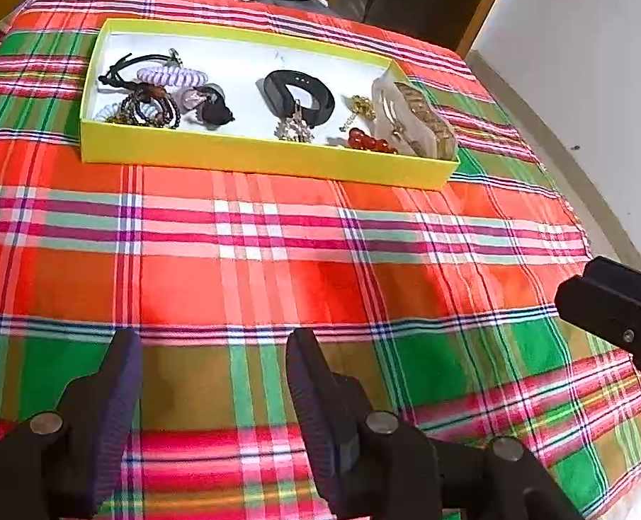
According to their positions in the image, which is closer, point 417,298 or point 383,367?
point 383,367

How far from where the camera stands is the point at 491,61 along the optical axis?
195.2cm

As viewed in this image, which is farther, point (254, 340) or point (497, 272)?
point (497, 272)

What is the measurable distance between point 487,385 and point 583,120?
6.062 ft

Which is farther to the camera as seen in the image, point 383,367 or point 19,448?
point 383,367

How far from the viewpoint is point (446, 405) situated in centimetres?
23.7

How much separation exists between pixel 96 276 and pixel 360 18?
204.6 centimetres

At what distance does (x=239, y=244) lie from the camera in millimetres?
247

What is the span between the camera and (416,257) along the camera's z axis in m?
0.296

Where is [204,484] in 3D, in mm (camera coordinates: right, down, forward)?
(-45, 99, 167)

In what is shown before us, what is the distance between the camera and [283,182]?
290 millimetres

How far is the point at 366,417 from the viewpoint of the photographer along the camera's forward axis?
0.086 m

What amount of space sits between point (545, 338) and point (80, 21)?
495 millimetres

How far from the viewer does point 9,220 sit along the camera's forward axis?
0.195 meters

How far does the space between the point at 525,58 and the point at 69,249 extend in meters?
2.157

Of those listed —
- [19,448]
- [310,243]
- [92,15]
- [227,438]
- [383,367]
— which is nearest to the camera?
[19,448]

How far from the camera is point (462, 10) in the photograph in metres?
1.764

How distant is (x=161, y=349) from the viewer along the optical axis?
195mm

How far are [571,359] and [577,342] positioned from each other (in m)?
0.024

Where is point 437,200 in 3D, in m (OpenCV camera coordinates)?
(0.097, -0.046, 0.346)

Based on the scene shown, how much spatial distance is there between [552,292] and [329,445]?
327 mm

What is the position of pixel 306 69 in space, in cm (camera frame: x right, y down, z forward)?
(-0.8, -17.9, 38.6)

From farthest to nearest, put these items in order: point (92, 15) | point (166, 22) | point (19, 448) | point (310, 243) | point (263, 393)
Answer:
point (92, 15) → point (166, 22) → point (310, 243) → point (263, 393) → point (19, 448)
